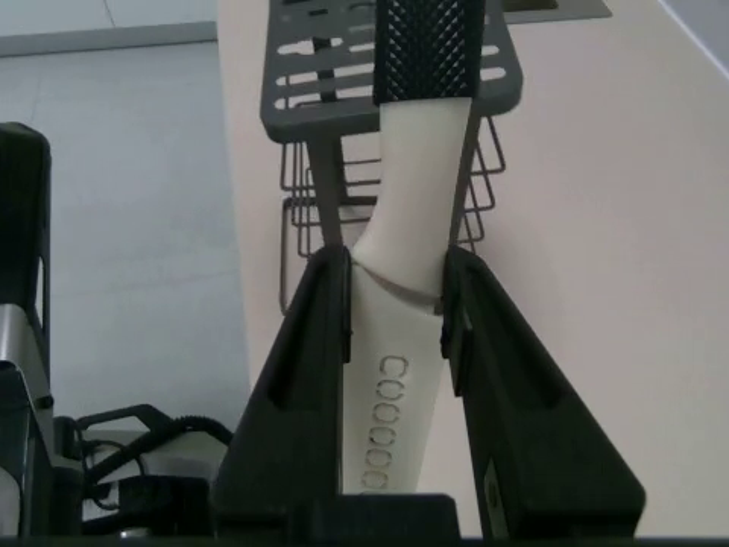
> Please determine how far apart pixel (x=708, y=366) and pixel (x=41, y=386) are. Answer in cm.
49.4
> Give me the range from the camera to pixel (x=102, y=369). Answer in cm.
107.7
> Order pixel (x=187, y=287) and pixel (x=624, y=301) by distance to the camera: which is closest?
pixel (x=624, y=301)
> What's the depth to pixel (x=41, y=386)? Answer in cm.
39.1
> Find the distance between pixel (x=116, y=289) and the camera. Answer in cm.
118.4
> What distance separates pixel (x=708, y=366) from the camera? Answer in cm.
33.8
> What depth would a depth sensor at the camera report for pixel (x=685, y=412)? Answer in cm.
32.4
